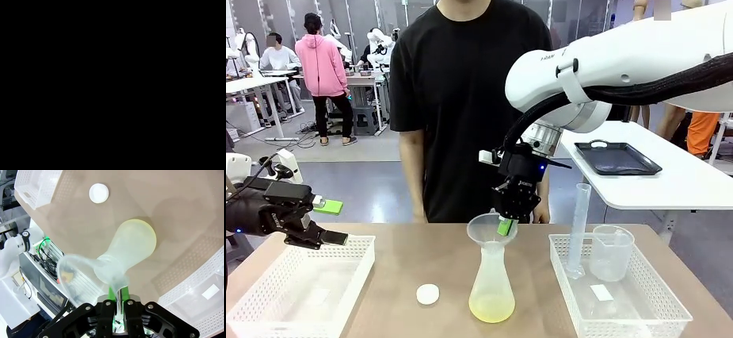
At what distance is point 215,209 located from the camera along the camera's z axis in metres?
0.203

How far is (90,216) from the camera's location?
1.155 ft

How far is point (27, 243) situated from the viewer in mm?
593

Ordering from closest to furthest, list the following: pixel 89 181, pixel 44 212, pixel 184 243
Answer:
1. pixel 184 243
2. pixel 89 181
3. pixel 44 212

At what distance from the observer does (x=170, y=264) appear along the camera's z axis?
1.010 feet

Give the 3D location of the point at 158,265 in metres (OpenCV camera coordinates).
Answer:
(0.122, 0.025, 0.323)

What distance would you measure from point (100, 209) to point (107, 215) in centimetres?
2.5

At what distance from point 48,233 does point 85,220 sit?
20.6 centimetres

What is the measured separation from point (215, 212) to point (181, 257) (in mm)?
142

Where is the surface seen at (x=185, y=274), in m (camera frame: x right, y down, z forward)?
(0.194, 0.050, 0.298)

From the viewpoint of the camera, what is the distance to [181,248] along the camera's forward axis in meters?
0.279

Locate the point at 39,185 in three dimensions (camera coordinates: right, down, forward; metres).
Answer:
(-0.291, -0.277, 0.391)

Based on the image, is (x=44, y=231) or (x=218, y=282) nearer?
(x=218, y=282)

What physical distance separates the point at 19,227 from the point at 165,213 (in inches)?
114.67

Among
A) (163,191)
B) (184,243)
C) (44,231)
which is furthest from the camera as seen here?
(44,231)

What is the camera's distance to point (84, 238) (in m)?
0.394

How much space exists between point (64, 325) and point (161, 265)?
294 millimetres

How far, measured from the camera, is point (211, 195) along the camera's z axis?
0.196 meters

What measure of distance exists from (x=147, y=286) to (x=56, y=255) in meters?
0.578

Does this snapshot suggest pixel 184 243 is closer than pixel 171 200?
No

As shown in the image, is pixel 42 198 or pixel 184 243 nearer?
pixel 184 243

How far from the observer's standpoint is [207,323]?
0.288 meters

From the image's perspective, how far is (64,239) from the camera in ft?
1.432
